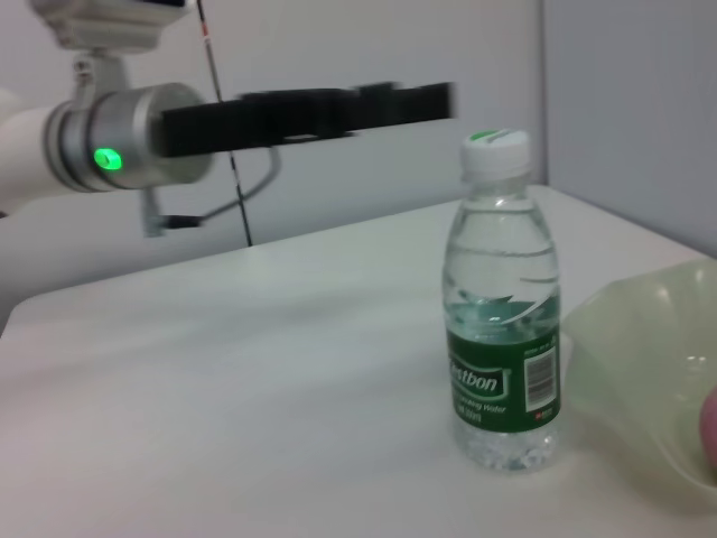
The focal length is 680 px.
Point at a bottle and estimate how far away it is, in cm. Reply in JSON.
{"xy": [501, 283], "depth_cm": 32.6}
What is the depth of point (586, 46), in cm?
68.3
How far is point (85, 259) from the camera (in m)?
0.71
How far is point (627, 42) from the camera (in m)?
0.62
